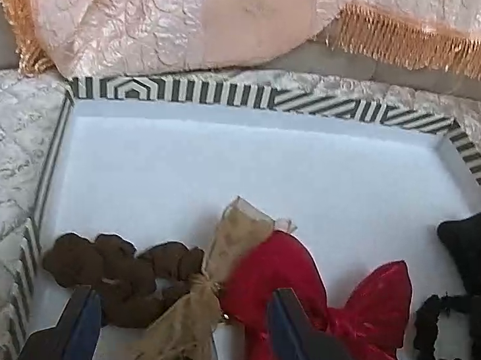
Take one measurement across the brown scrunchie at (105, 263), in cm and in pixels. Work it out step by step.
Actual span ≈ 4.2 cm
Edge pixels: (114, 325), (124, 239)
Span in pixels = √((124 − 114)² + (325 − 239)²) = 87 px
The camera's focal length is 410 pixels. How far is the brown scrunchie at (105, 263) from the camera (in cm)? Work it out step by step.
Depth = focal length × actual span / span in pixels = 410 × 4.2 / 87 = 19.8 cm
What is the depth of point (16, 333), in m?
0.16
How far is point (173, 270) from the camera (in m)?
0.19
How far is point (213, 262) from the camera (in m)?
0.18
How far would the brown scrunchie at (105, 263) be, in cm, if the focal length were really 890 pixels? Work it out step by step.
Depth = focal length × actual span / span in pixels = 890 × 4.2 / 87 = 43.0 cm
